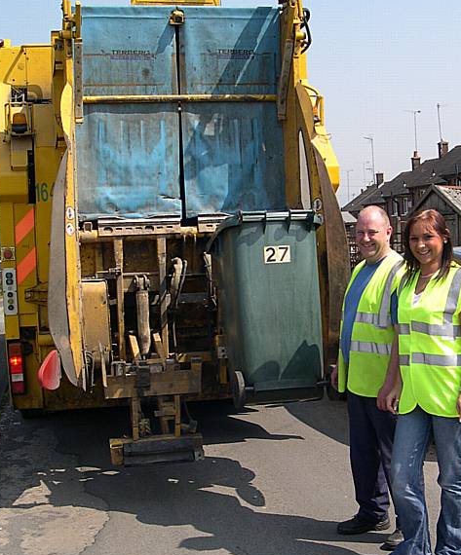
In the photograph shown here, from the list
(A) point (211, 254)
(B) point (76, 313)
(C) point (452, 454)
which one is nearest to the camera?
(C) point (452, 454)

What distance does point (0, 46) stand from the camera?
7.40 meters

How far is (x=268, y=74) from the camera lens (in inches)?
271

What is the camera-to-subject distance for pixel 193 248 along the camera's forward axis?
6.60 meters

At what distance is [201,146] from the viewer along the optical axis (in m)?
6.85

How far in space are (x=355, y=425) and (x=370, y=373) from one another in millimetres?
364

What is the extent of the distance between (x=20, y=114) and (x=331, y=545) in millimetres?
4171

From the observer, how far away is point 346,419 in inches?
309

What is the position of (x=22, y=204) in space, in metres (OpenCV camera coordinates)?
(-1.68, -0.59, 6.76)

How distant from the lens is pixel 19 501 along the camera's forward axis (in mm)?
5646

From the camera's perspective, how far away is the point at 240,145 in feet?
22.6

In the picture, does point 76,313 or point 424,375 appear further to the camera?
point 76,313

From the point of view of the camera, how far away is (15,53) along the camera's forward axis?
7.38m

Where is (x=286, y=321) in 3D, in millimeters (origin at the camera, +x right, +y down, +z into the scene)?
(346, 276, 5206)

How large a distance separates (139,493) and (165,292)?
1.52 metres

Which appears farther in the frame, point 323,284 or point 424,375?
point 323,284

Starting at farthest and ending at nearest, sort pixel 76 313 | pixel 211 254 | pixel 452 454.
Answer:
pixel 211 254 > pixel 76 313 > pixel 452 454

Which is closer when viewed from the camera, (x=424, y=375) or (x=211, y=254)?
(x=424, y=375)

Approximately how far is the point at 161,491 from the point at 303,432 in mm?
1926

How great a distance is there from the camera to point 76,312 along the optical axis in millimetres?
5155

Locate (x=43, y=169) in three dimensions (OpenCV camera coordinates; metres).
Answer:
(-1.51, -0.87, 6.73)

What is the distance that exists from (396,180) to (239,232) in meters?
58.1

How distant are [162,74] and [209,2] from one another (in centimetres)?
157
